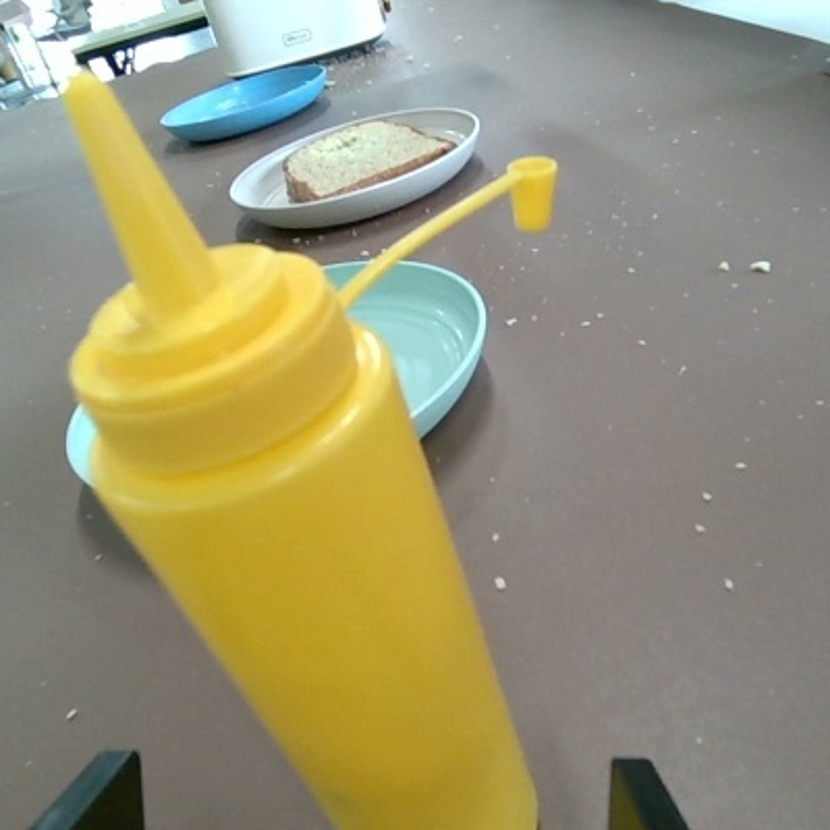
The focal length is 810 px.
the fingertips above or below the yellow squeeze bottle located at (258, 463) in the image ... Below
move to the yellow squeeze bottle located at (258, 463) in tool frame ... Left by 1 cm, then up by 7 cm, then back by 5 cm
